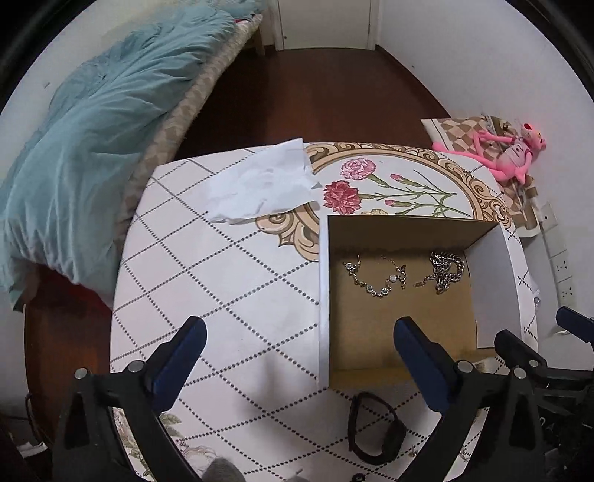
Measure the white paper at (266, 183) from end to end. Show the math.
Actual size ≈ 13.8 cm
Opposite edges: (205, 208), (311, 166)
Apparent size = √((311 − 205)² + (208 − 166)²) = 114 px
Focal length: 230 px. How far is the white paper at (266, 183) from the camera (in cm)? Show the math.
Distance = focal length × actual size / apparent size = 230 × 13.8 / 114 = 27.8 cm
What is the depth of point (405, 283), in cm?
20.9
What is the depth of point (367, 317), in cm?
20.1
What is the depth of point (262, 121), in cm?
100.3
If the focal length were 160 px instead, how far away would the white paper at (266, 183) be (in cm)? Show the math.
Distance = focal length × actual size / apparent size = 160 × 13.8 / 114 = 19.4 cm
